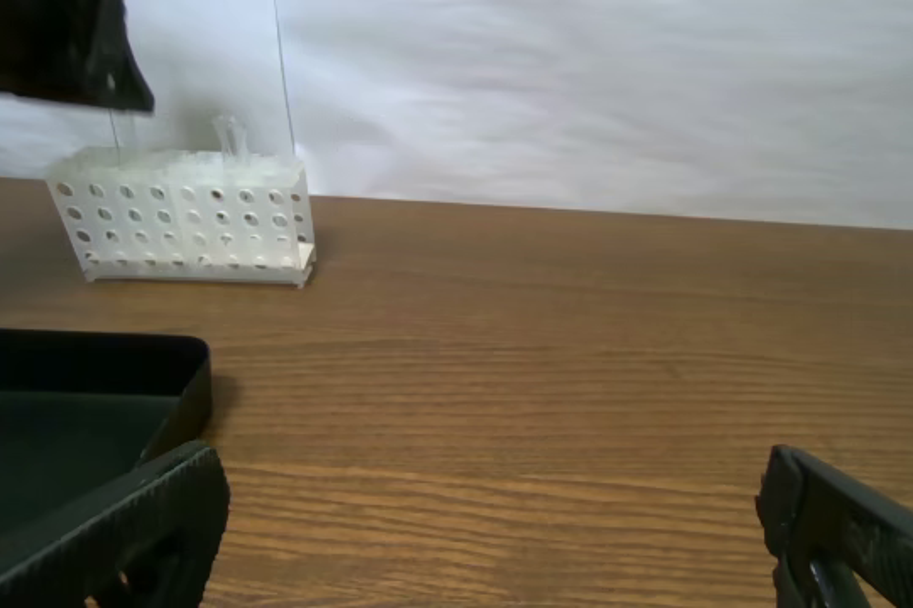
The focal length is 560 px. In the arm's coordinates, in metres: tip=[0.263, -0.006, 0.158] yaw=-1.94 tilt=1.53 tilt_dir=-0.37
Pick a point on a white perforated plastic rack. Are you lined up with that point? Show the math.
White perforated plastic rack: pixel (186, 217)
Where the gripper would land, going straight down: below the picture
Gap right in the picture: about -0.242 m
Gap up in the picture: about 0.335 m
Picture right, in the arm's axes = (cos(yaw), sin(yaw)) = (cos(-1.94), sin(-1.94)) = (-0.361, -0.933)
Picture up, in the arm's axes = (-sin(yaw), cos(yaw)) = (0.933, -0.361)
Move = gap right * picture right + gap up * picture up = -0.242 * (-0.361, -0.933) + 0.335 * (0.933, -0.361) = (0.400, 0.105) m
New position = tip + move = (0.263, -0.006) + (0.400, 0.105) = (0.663, 0.099) m
Distance to move = sqrt(0.400^2 + 0.105^2) = 0.414 m
Lined up (within 0.02 m)? 0.414 >= 0.02, so no
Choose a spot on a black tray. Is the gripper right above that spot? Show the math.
Black tray: pixel (78, 402)
Where the gripper would land, going straight down: below the picture
Gap right in the picture: about -0.246 m
Gap up in the picture: about 0.182 m
Picture right, in the arm's axes = (cos(yaw), sin(yaw)) = (cos(-1.94), sin(-1.94)) = (-0.361, -0.933)
Picture up, in the arm's axes = (-sin(yaw), cos(yaw)) = (0.933, -0.361)
Move = gap right * picture right + gap up * picture up = -0.246 * (-0.361, -0.933) + 0.182 * (0.933, -0.361) = (0.259, 0.164) m
New position = tip + move = (0.263, -0.006) + (0.259, 0.164) = (0.522, 0.158) m
Distance to move = sqrt(0.259^2 + 0.164^2) = 0.307 m
Lined up (within 0.02 m)? 0.307 >= 0.02, so no
